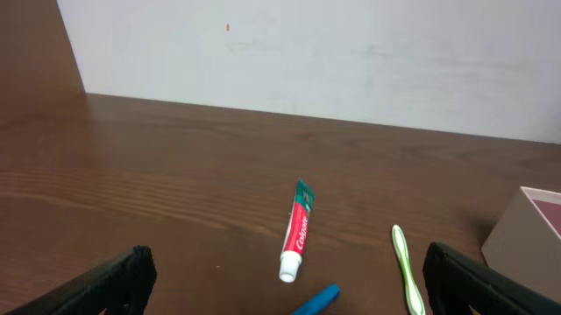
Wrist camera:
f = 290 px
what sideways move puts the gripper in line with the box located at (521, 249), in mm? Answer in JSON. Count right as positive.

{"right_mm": 212}

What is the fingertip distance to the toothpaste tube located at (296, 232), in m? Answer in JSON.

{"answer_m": 0.213}

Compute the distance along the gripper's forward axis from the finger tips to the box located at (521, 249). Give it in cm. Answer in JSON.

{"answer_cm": 11.9}

